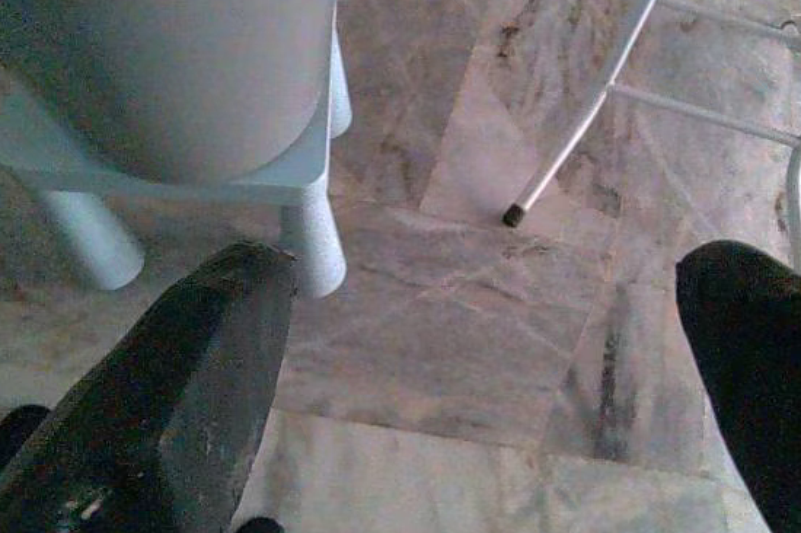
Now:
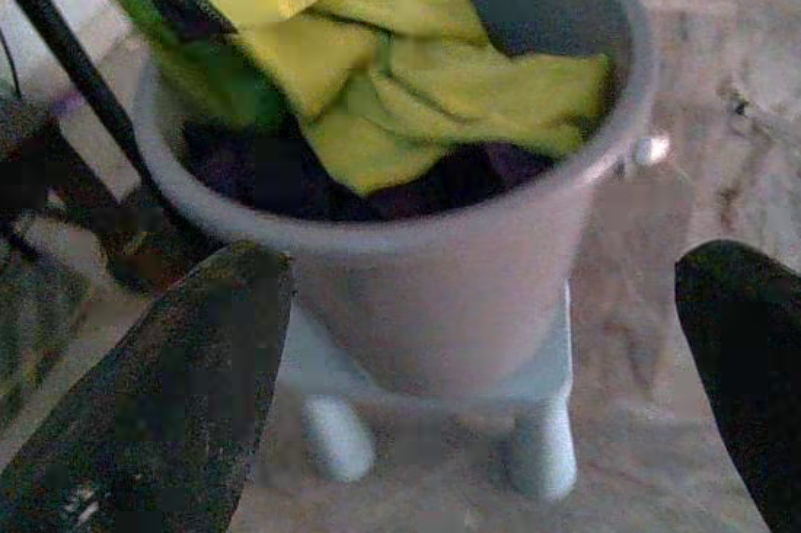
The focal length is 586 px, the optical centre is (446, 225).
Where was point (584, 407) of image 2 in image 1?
[356, 217]
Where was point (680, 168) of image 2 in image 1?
[469, 0]
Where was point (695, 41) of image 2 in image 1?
out of view
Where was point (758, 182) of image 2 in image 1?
[534, 23]
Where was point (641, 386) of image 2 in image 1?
[411, 200]
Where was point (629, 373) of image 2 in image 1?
[402, 188]
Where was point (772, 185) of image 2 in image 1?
[546, 27]
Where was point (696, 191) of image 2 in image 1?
[481, 25]
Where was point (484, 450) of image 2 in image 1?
hidden
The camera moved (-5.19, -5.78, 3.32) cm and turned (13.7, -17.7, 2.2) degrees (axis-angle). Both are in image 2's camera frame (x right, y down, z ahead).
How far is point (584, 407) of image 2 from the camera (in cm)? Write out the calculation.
Same point in image 1: (356, 217)
Lens distortion: small
Corrected for the turn = (356, 217) rotated by (-13.7, 17.7, -2.2) degrees = (542, 361)
Parallax in y = 361 - 407 = -46 px
Pixels from centre = 361 - 225 = 136 px
Depth = (focal length * move down - pixels from centre * move ahead) / parallax = (586 * (-5.78) - 136 * 3.32) / (-46) = (-3387.08 - 451.52) / (-46) = -3838.6 / (-46) = 83.4 cm
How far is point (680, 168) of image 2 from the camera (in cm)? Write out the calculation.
Same point in image 1: (469, 0)
Lens distortion: small
Corrected for the turn = (469, 0) rotated by (-13.7, 17.7, -2.2) degrees = (646, 138)
Parallax in x = 646 - 680 = -34 px
Pixels from centre = 646 - 446 = 200 px
Depth = (focal length * move right - pixels from centre * move ahead) / parallax = (586 * (-5.19) - 200 * 3.32) / (-34) = (-3041.34 - 664) / (-34) = -3705.34 / (-34) = 109.0 cm
